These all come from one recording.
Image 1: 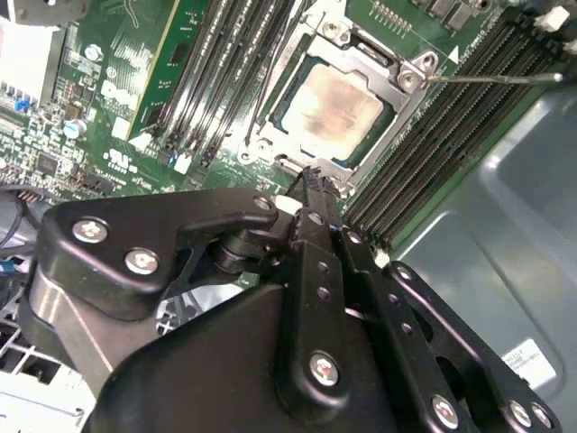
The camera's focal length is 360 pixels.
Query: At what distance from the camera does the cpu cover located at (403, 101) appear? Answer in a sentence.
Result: The z-distance from the camera to the cpu cover located at (403, 101) is 0.184 m.
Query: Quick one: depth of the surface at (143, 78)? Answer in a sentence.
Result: From where the picture was taken, the surface at (143, 78) is about 0.188 m away.
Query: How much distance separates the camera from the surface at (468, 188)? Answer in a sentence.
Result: The distance from the camera to the surface at (468, 188) is 0.208 m.
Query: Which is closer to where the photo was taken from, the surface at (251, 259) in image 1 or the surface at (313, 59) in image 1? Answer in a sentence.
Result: Of the surface at (251, 259) in image 1 and the surface at (313, 59) in image 1, nearest the camera position is the surface at (251, 259) in image 1.
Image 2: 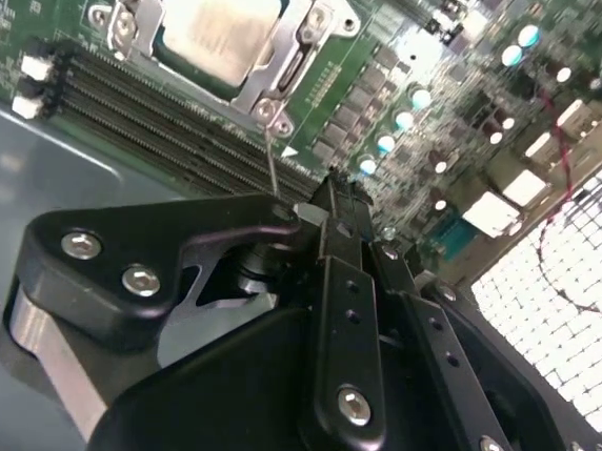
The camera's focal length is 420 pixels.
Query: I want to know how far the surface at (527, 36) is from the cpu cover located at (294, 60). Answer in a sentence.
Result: The direct distance between the surface at (527, 36) and the cpu cover located at (294, 60) works out to 0.099 m.
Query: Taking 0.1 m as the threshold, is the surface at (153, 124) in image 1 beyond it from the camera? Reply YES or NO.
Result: YES
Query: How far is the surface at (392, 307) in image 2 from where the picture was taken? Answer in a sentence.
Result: The surface at (392, 307) in image 2 lies at roughly 0.100 m from the camera.
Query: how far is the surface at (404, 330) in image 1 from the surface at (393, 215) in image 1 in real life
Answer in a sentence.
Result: The surface at (393, 215) in image 1 and the surface at (404, 330) in image 1 are 0.148 m apart.
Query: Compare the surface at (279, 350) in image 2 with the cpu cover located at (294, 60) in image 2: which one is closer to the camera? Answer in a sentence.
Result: Weighing the surface at (279, 350) in image 2 against the cpu cover located at (294, 60) in image 2 for camera distance, the nearer is the surface at (279, 350) in image 2.
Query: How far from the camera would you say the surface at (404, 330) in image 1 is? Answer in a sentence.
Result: The surface at (404, 330) in image 1 lies at roughly 0.086 m from the camera.
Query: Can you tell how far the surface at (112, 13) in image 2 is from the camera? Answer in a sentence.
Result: The distance from the camera to the surface at (112, 13) in image 2 is 0.178 m.
